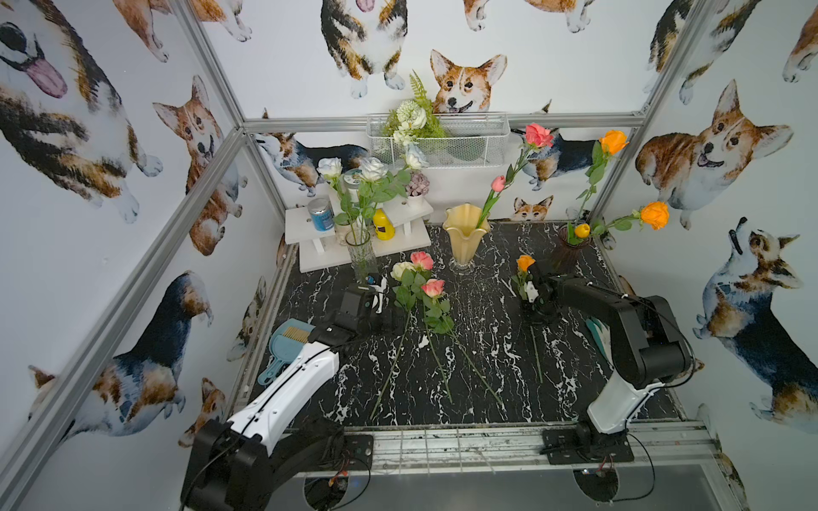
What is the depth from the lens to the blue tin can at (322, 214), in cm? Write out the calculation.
True span ≈ 11.0 cm
Opposite edges: (317, 197), (326, 231)
Span in pixels = √((326 − 317)² + (231 − 197)²) = 35 px
Focal length ≈ 320 px
Depth = focal length × true span / span in pixels = 320 × 11.0 / 35 = 100.6 cm
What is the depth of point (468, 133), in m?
0.956
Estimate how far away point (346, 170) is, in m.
0.951
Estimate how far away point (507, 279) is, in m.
1.083
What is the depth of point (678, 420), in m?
0.814
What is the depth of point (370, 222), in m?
1.124
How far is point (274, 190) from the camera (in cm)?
111.4
